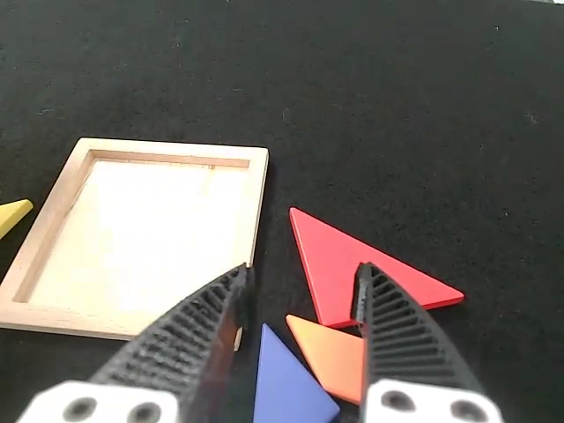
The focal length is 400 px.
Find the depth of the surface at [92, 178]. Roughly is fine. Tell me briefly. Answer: The estimated depth of the surface at [92, 178] from the camera is 23 centimeters.
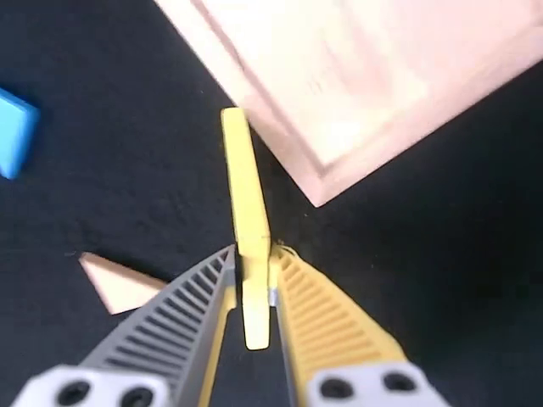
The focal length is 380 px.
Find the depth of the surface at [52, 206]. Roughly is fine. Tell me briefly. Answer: The estimated depth of the surface at [52, 206] from the camera is 18 centimeters.
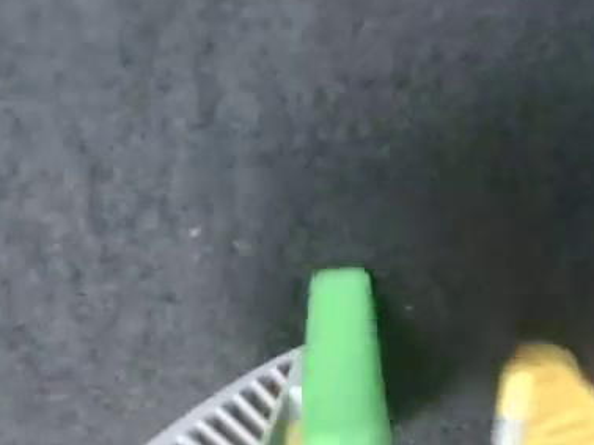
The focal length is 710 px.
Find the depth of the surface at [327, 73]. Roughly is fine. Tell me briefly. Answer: The estimated depth of the surface at [327, 73] from the camera is 9 centimeters.
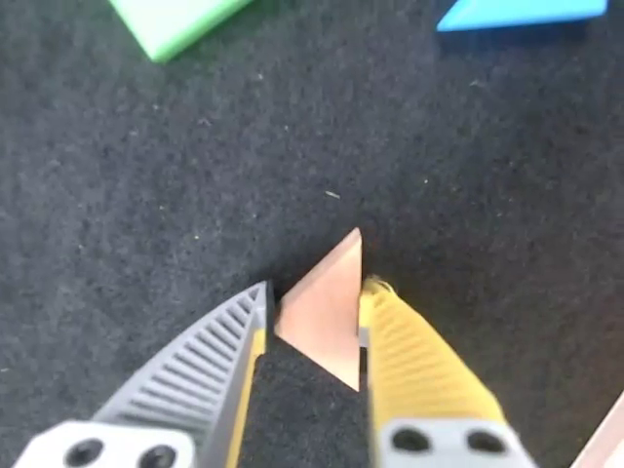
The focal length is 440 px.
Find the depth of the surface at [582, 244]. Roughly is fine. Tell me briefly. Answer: The estimated depth of the surface at [582, 244] from the camera is 12 centimeters.
